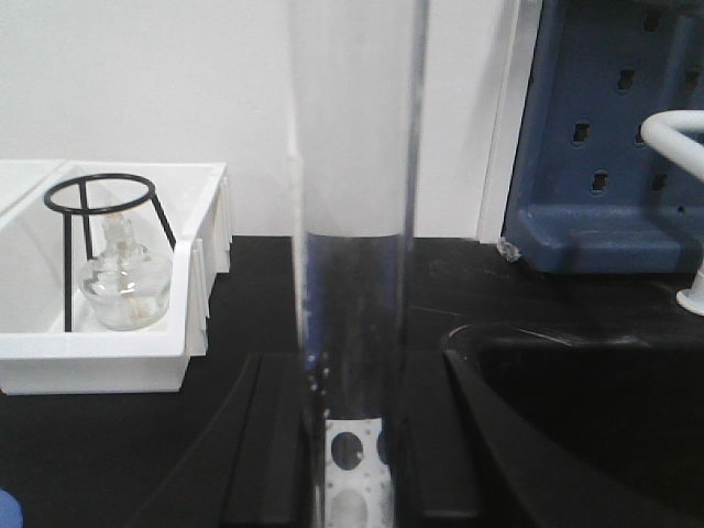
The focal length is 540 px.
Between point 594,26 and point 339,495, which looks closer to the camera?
point 339,495

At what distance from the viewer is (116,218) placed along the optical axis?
1.443ft

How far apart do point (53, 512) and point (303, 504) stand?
1.065 feet

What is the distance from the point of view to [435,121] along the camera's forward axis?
1.978 ft

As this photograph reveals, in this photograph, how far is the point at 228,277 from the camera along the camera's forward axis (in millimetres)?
571

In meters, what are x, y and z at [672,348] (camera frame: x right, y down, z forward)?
(0.287, 0.088, 0.486)

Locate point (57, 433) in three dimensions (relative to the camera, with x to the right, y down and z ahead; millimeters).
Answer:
(-201, 128, 381)

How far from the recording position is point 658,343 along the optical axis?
0.488 meters

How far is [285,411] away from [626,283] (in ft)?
1.861

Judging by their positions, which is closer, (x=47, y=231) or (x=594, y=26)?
(x=47, y=231)

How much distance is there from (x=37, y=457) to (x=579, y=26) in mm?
581

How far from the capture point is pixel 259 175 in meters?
0.625

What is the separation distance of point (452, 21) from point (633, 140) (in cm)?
23.2

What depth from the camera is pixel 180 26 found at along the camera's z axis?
0.551 meters

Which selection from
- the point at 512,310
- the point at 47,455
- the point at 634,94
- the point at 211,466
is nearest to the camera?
the point at 211,466

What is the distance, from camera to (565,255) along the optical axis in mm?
550

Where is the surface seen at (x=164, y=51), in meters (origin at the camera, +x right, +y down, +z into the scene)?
(-0.188, -0.202, 0.561)

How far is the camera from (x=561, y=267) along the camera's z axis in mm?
556

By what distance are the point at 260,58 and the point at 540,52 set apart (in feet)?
0.935

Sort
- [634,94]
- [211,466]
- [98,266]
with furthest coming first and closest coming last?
[634,94], [98,266], [211,466]

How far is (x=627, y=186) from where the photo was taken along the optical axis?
611 millimetres

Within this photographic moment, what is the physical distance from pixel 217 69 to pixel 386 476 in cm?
54.8
